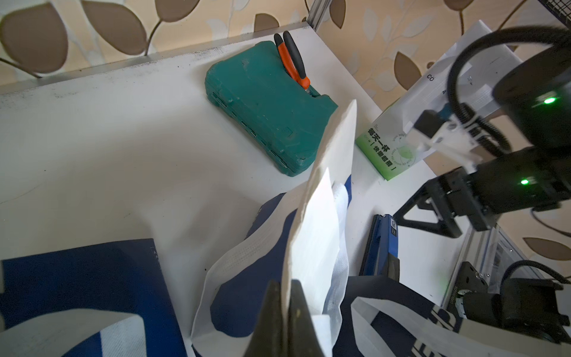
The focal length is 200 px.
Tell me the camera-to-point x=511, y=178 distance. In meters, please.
0.211
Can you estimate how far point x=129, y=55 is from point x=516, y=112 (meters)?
0.550
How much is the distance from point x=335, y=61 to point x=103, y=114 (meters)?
0.570
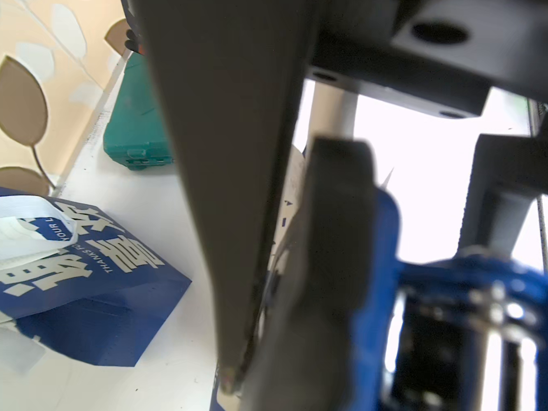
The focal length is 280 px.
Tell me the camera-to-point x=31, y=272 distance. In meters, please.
0.252
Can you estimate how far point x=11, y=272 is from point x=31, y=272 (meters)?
0.012
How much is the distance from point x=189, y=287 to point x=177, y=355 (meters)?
0.075
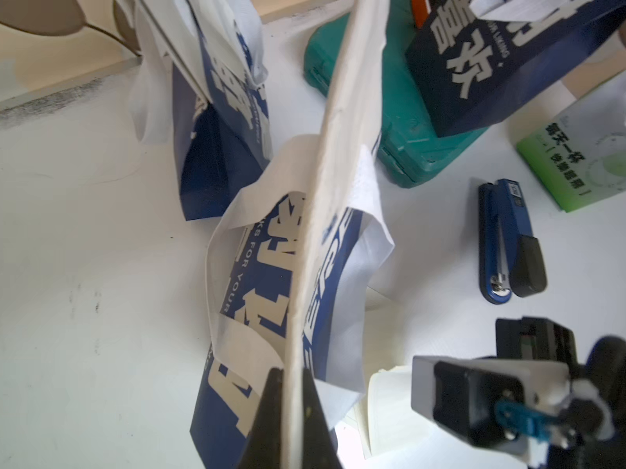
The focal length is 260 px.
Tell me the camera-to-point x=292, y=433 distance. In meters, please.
0.067
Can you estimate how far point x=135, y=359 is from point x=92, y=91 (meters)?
0.329
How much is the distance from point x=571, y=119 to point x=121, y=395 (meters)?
0.615
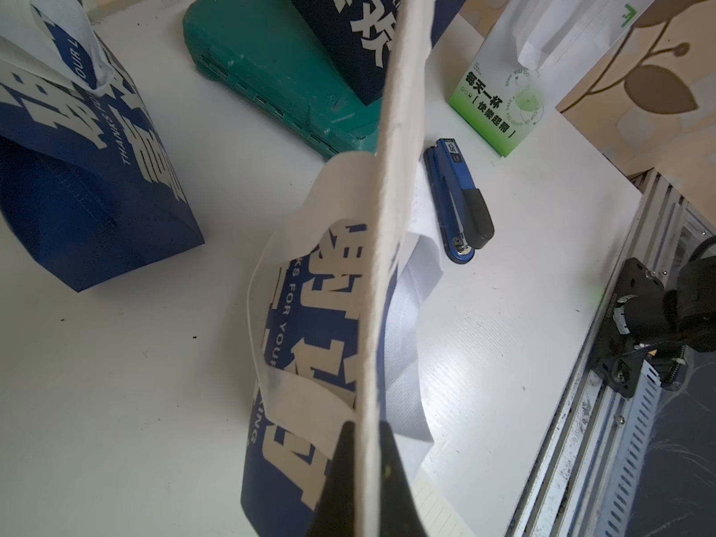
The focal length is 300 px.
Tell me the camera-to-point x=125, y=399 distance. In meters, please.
0.267
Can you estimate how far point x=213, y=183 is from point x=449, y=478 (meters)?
0.391
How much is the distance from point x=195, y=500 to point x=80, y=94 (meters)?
0.302
